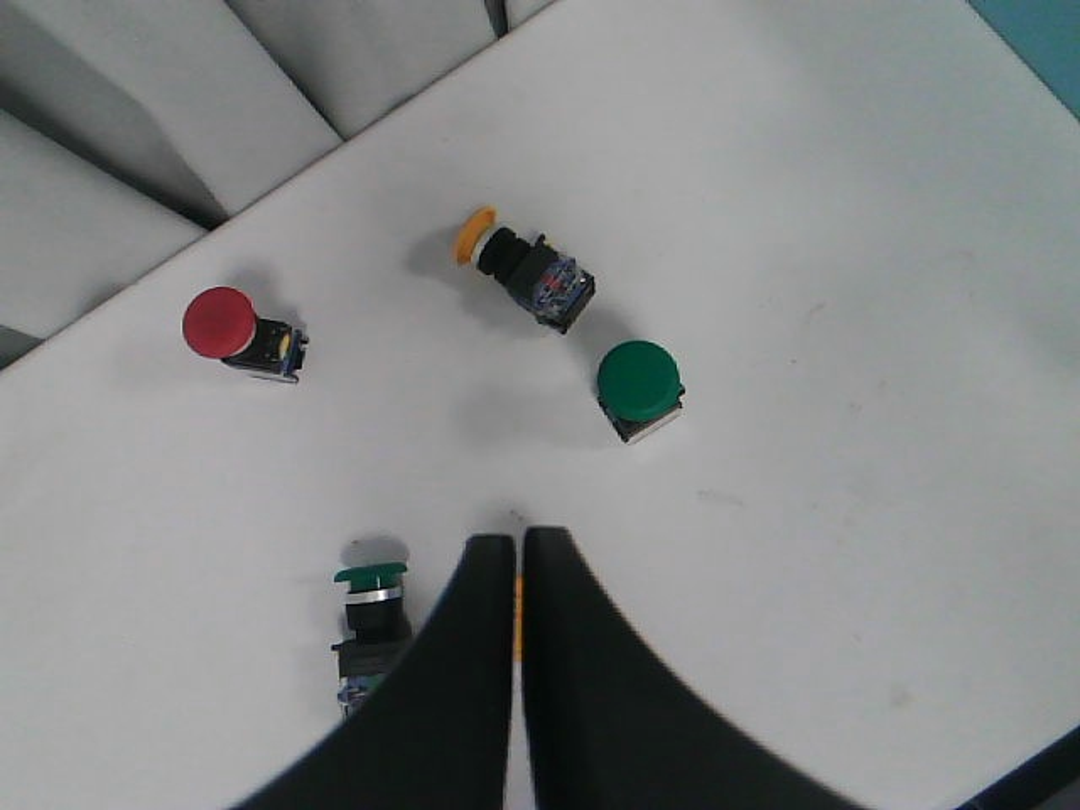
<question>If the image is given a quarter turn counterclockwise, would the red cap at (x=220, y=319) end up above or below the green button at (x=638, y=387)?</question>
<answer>below</answer>
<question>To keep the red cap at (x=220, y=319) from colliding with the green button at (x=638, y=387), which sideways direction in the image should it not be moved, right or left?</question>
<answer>right</answer>
